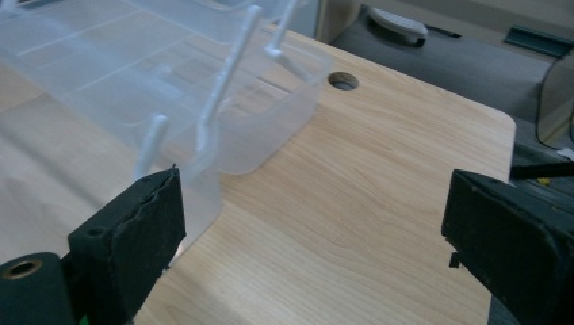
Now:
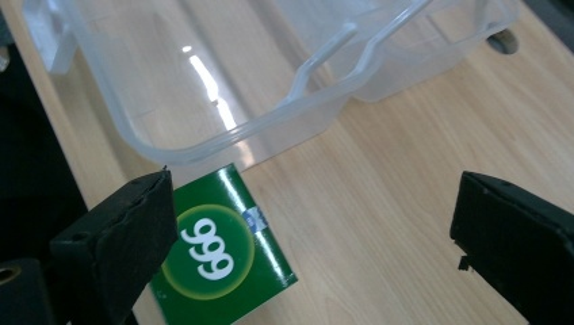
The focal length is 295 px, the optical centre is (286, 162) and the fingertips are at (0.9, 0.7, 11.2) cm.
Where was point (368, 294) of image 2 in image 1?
out of view
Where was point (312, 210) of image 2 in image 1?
[231, 303]
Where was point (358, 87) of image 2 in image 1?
[207, 163]
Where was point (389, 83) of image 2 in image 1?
[257, 147]
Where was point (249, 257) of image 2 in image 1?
out of view
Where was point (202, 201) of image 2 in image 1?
out of view
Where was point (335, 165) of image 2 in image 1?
[239, 245]
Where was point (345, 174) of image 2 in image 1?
[253, 248]
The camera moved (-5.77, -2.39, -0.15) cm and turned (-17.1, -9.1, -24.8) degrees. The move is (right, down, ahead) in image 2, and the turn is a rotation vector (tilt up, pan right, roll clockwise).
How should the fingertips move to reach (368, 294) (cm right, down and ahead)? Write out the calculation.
Match in image 1: out of view, so can't triangulate
Estimated depth ≈ 25.2 cm
Right of the camera ≈ 7.1 cm
Down from the camera ≈ 11.4 cm
Offset = (right, down, depth) − fingertips = (7.1, 11.4, 25.2) − (0.9, 0.7, 11.2) = (6.2, 10.7, 14.0) cm
Would the fingertips close on that exact spot? no
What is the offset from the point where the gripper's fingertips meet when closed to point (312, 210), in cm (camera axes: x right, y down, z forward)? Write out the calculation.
Match in image 1: (231, 303)
Lens distortion: small
Corrected for the turn = (231, 303) rotated by (17.1, 9.1, 24.8) degrees = (249, 184)
Shift in x = 249 − 312 = -63 px
Pixels from centre = 249 − 286 = -37 px
Depth = (focal length × move right − pixels from centre × move ahead) / shift = (295 × (-5.77) − (-37) × (-0.15)) / (-63) = (-1702.15 − 5.55) / (-63) = -1707.7 / (-63) = 27.1 cm
Right of the camera = (x − centre x) × depth / focal length = (312 − 286) × 27.1 / 295 = 2.4 cm
Down from the camera = (y − centre y) × depth / focal length = (210 − 162) × 27.1 / 295 = 4.4 cm
Offset = (right, down, depth) − fingertips = (2.4, 4.4, 27.1) − (0.9, 0.7, 11.2) = (1.5, 3.7, 15.9) cm
Would the fingertips close on that exact spot? no
